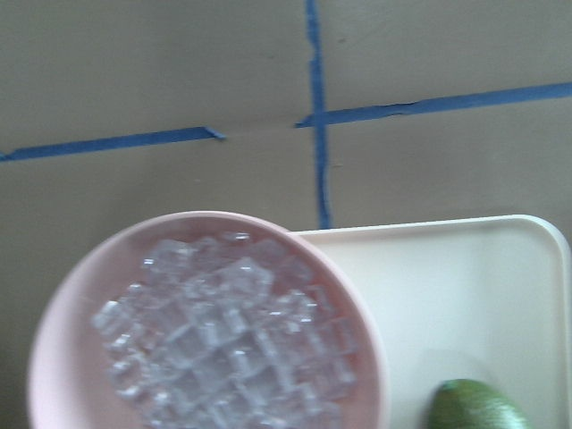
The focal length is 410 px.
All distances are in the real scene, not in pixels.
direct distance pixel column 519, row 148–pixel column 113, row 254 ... 29.5 cm
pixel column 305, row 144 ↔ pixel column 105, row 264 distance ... 16.8 cm
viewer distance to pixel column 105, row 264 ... 28.2 cm
